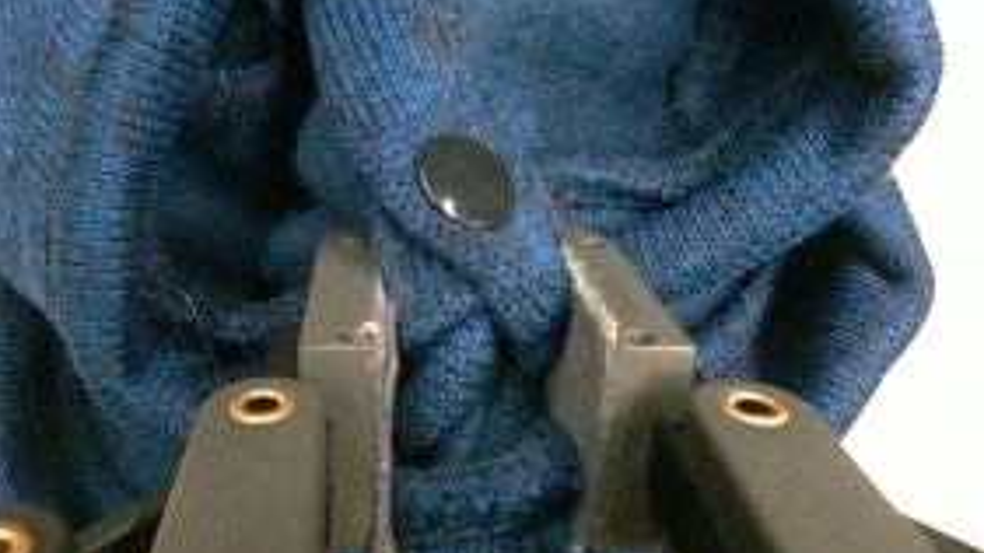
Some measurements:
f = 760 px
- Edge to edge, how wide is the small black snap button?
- Approximately 1.3 cm.
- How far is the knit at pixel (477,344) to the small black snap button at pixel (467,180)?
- Approximately 2.0 cm.
